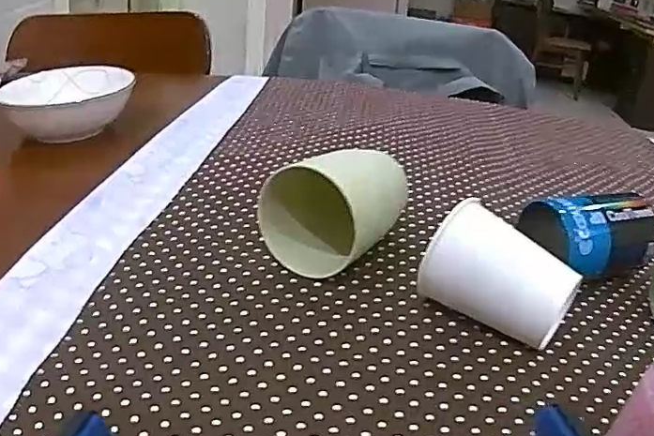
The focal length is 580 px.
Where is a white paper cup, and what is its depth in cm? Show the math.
Location: (479, 266)
Endpoints: (431, 238), (569, 307)
Apparent size = √((569 − 431)² + (307 − 238)²) = 154 px
Actual size ≈ 9.1 cm
Depth = focal length × actual size ÷ apparent size = 580 × 9.1 ÷ 154 = 34.3 cm
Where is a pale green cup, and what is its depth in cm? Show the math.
Location: (307, 219)
Endpoints: (262, 235), (407, 190)
Apparent size = √((407 − 262)² + (235 − 190)²) = 152 px
Actual size ≈ 11.0 cm
Depth = focal length × actual size ÷ apparent size = 580 × 11.0 ÷ 152 = 42.0 cm
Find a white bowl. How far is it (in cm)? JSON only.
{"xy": [57, 105], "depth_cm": 54.4}
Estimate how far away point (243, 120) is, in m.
0.669
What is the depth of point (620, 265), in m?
0.391
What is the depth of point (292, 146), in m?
0.598
